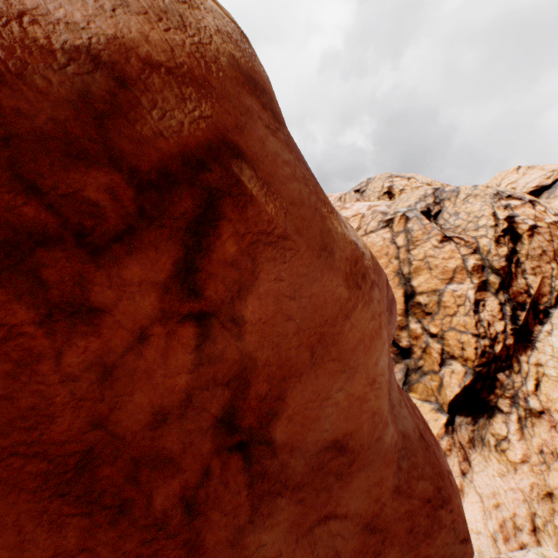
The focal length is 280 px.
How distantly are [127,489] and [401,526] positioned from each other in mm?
4242

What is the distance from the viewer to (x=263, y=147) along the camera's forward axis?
9.61 feet

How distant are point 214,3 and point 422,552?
8330 mm

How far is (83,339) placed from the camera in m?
2.16

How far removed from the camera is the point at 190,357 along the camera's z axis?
8.41 feet

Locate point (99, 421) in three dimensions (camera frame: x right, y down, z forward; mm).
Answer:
(-1460, 1162, 2273)

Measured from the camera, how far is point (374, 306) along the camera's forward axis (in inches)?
158

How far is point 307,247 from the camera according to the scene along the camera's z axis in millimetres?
3039

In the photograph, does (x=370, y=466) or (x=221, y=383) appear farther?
(x=370, y=466)

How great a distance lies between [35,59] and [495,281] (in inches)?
962

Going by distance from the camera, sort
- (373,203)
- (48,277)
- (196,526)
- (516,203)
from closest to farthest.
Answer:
(48,277) → (196,526) → (516,203) → (373,203)

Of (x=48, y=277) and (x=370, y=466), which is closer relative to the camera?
(x=48, y=277)

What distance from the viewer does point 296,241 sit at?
9.59 feet

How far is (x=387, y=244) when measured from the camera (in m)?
23.2

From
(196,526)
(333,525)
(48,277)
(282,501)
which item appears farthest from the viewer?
(333,525)

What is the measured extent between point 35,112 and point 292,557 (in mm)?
4696

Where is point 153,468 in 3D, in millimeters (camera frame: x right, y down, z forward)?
(-1097, 1663, 2447)

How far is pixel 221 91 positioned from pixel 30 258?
84.0 inches

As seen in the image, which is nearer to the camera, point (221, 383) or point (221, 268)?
point (221, 268)

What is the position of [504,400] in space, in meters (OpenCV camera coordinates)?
(14.81, 7.99, 18.33)

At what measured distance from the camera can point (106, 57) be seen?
212 centimetres

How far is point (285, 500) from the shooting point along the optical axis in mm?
3117

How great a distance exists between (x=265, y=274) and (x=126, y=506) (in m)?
2.31
